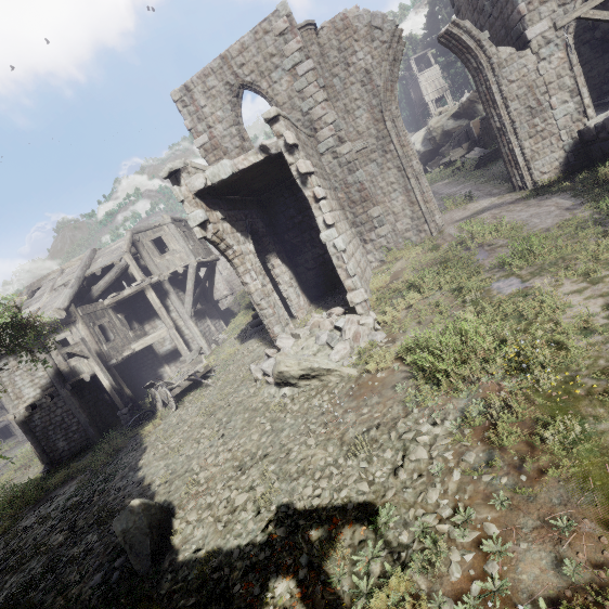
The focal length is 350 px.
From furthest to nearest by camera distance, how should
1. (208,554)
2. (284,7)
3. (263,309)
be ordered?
(284,7), (263,309), (208,554)

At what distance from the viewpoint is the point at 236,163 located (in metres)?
10.6

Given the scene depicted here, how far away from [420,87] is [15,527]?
192 ft

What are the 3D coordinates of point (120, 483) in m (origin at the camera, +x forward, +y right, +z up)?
(9.69, -5.17, -5.07)

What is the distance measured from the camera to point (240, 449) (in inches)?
300

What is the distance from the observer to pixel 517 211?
12009 mm

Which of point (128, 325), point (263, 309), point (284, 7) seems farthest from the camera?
point (128, 325)

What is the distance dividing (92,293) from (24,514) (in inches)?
397

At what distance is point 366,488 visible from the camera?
15.9ft

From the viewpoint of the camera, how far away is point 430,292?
32.8 ft

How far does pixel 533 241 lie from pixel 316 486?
7998 mm

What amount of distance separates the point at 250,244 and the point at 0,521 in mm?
14174

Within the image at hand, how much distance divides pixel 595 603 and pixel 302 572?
2.93 m

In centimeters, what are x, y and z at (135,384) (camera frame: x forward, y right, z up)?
(2115, -1026, -488)

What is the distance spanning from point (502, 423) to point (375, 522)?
2115 mm

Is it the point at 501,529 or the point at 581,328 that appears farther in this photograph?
the point at 581,328

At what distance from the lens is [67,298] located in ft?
52.4

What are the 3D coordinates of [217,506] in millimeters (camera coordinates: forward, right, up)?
(6267, -1598, -3716)

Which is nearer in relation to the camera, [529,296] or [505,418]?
[505,418]

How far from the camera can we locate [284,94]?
1452 centimetres

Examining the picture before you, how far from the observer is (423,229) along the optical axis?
15073mm

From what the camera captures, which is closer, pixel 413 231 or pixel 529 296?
pixel 529 296

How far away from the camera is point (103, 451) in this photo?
12.9m
